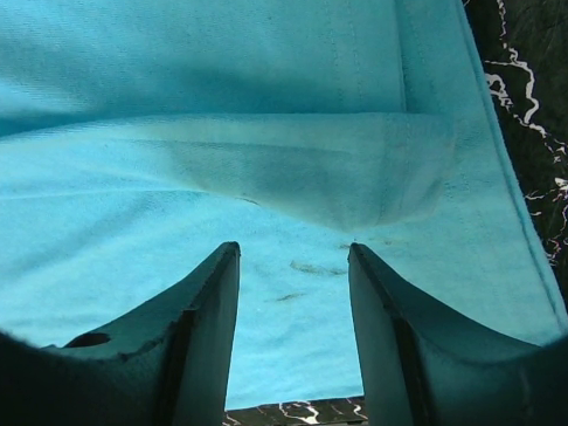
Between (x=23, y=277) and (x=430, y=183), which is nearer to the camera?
(x=430, y=183)

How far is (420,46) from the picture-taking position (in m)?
0.13

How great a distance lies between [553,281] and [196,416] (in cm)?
15.7

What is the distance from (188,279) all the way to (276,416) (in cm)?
22.9

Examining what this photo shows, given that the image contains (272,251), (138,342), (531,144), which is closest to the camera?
(138,342)

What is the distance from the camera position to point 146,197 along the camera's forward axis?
7.25 inches

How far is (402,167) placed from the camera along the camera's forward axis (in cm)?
15.2

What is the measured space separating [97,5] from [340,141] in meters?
0.08

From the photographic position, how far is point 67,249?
0.704 feet

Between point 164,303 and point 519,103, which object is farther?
point 519,103

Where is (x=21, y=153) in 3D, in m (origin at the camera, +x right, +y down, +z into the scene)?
(-0.097, -0.022, 0.170)

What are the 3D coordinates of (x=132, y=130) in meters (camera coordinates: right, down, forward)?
(-0.051, -0.028, 0.155)

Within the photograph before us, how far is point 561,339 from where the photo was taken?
36 mm

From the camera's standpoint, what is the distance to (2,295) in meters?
0.25

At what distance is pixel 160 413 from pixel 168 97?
10.6cm

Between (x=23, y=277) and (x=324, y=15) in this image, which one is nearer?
(x=324, y=15)

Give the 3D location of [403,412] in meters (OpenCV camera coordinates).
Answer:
(0.020, 0.033, 0.076)

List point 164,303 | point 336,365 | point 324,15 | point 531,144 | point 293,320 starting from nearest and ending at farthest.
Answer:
1. point 164,303
2. point 324,15
3. point 531,144
4. point 293,320
5. point 336,365

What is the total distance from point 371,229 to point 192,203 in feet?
0.23

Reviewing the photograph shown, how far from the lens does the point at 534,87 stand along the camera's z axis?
13.4 cm

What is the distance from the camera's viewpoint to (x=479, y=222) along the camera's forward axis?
16.9 centimetres

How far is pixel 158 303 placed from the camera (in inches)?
3.79

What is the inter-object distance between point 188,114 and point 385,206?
7.6 centimetres
